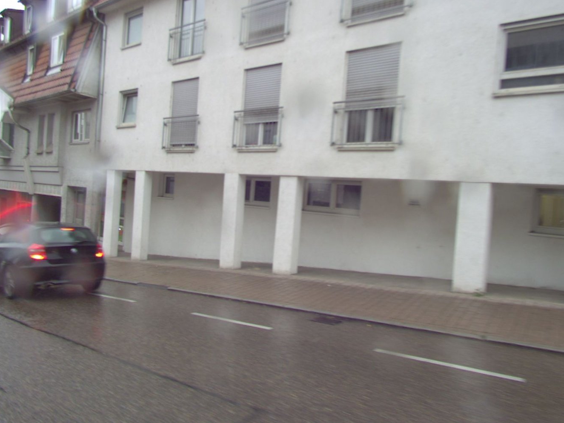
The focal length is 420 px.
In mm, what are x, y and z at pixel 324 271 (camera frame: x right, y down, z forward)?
(1146, 1566, 11567)

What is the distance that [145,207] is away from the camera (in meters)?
14.3

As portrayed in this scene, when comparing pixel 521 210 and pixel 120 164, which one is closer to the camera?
pixel 521 210

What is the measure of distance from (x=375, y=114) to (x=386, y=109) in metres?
0.25

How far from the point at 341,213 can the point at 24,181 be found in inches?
658

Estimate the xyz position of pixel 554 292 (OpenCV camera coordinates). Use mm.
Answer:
(5322, 1529, 8606)

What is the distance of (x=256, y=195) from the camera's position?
13.8 meters

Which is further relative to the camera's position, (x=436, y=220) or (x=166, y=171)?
(x=166, y=171)

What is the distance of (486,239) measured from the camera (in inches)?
312

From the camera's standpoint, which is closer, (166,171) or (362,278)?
(362,278)

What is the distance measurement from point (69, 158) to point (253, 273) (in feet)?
35.8

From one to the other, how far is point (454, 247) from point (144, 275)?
25.1 feet

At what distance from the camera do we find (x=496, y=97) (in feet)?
25.6

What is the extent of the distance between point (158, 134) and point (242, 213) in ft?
14.1

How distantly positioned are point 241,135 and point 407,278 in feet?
18.4

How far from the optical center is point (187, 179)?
1516 centimetres

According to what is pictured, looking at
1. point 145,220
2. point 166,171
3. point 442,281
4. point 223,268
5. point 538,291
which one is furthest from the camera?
point 145,220

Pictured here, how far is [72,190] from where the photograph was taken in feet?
58.3

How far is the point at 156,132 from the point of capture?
13.8 meters

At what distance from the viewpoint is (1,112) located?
2006cm

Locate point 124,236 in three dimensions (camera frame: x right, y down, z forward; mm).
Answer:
(-6426, 983, 17072)

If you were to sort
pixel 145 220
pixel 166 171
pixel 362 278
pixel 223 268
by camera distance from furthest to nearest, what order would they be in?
pixel 145 220 → pixel 166 171 → pixel 223 268 → pixel 362 278

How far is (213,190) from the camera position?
1434 cm
